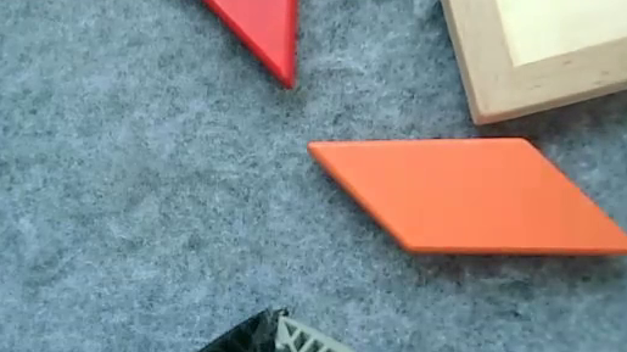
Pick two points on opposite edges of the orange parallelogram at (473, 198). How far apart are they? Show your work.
Actual size ≈ 2.5 cm
Edges: (473, 254), (474, 139)
Apparent size = √((474 - 473)² + (254 - 139)²) = 115 px
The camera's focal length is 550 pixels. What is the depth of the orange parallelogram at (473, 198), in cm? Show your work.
Depth = focal length × actual size / apparent size = 550 × 2.5 / 115 = 12.0 cm
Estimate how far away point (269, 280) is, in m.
0.136
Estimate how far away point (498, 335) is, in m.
0.127
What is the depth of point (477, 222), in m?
0.120
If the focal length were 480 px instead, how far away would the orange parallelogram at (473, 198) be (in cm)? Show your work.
Depth = focal length × actual size / apparent size = 480 × 2.5 / 115 = 10.4 cm
